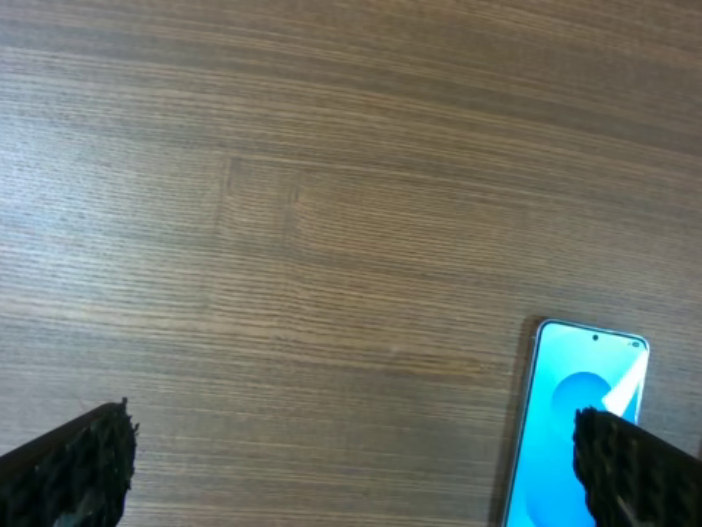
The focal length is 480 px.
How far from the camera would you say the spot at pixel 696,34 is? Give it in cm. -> 29.7 cm
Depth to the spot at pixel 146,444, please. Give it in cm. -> 24.8 cm
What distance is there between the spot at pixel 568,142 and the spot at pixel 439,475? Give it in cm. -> 21.0 cm
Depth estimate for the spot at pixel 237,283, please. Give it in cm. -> 25.7 cm
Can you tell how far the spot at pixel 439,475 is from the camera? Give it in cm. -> 26.4 cm
